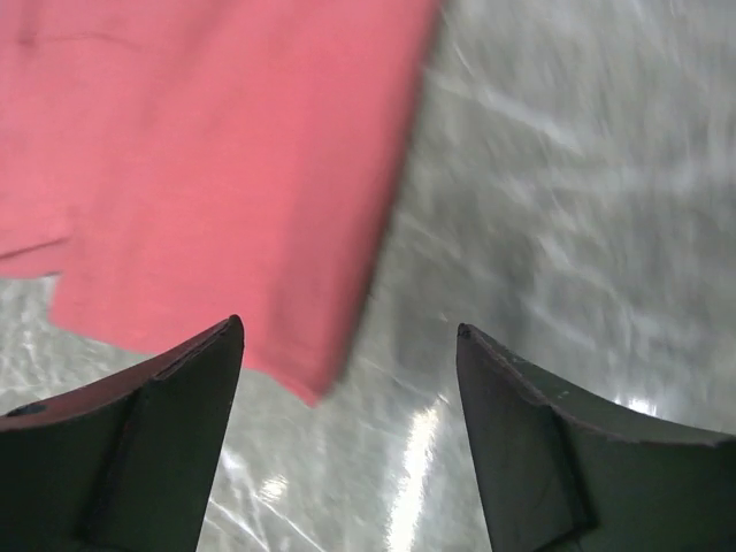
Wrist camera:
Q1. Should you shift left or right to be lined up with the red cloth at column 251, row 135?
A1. left

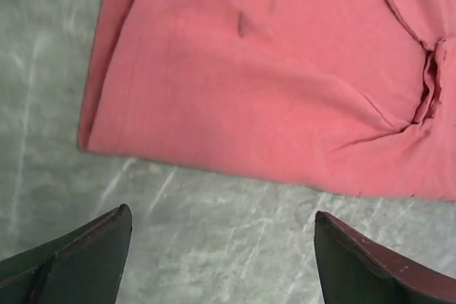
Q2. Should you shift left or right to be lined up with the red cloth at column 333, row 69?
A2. right

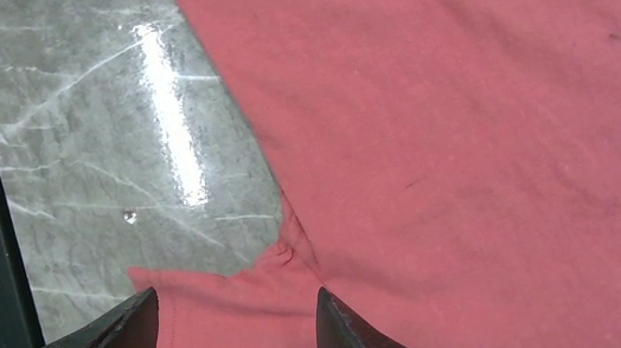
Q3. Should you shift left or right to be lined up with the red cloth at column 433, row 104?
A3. right

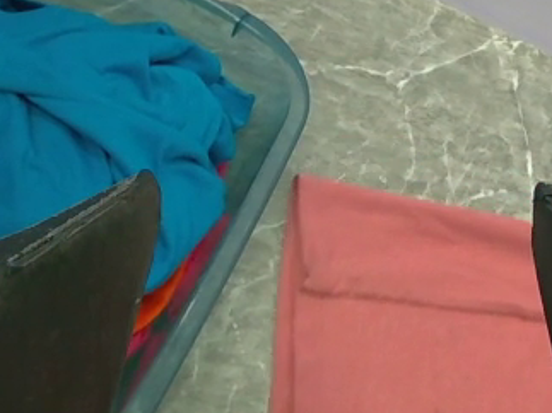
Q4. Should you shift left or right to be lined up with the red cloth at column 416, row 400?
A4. right

